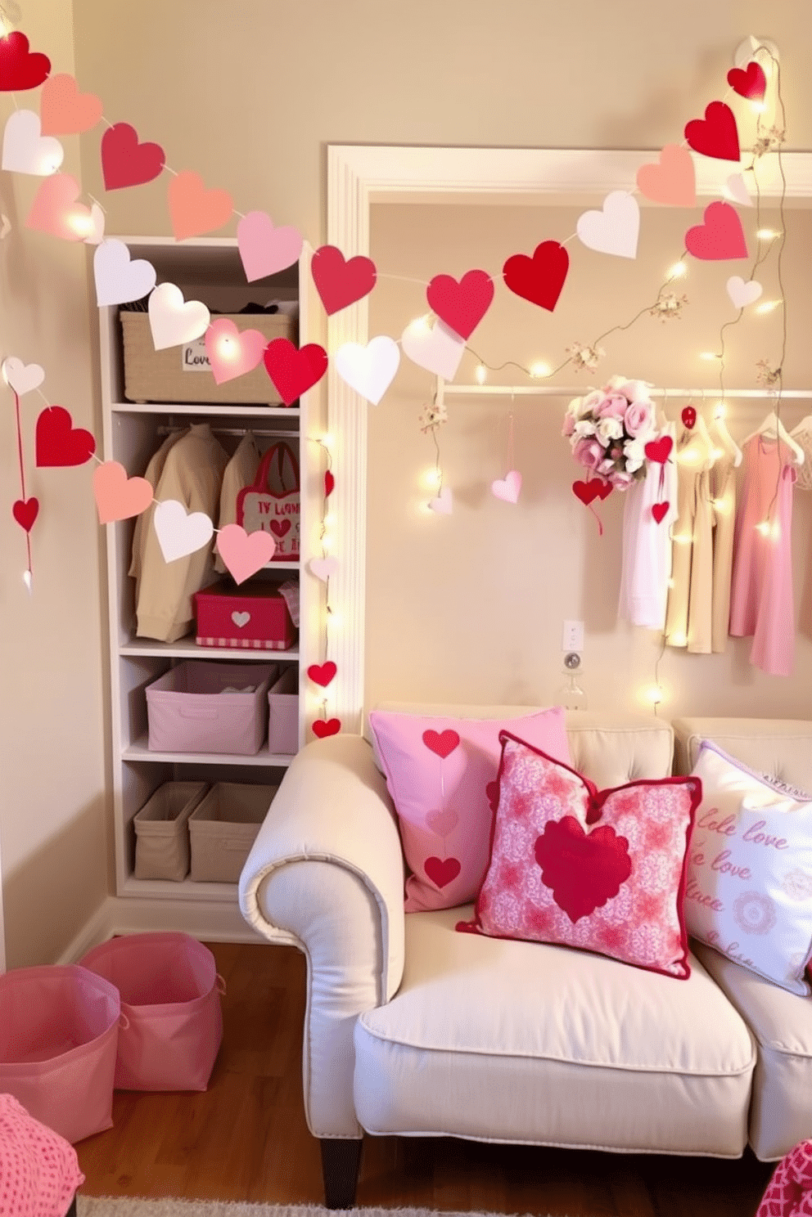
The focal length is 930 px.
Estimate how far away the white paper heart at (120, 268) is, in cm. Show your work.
Edge pixels: (118, 239), (118, 304)
Actual span ≈ 12.0 cm
Apparent span = 304 - 239 = 65 px
Distance = focal length * actual span / apparent span = 930 * 12.0 / 65 = 171.7 cm
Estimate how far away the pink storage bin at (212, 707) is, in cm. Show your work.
Edge pixels: (147, 707), (267, 707)
Actual span ≈ 33.2 cm
Apparent span = 267 - 147 = 120 px
Distance = focal length * actual span / apparent span = 930 * 33.2 / 120 = 257.3 cm
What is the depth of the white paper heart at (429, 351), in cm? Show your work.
Edge pixels: (404, 330), (460, 361)
Actual span ≈ 12.0 cm
Apparent span = sqrt((460 - 404)^2 + (361 - 330)^2) = 64 px
Distance = focal length * actual span / apparent span = 930 * 12.0 / 64 = 174.4 cm
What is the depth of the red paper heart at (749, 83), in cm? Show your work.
Edge pixels: (727, 80), (766, 80)
Actual span ≈ 8.8 cm
Apparent span = 766 - 727 = 39 px
Distance = focal length * actual span / apparent span = 930 * 8.8 / 39 = 209.8 cm
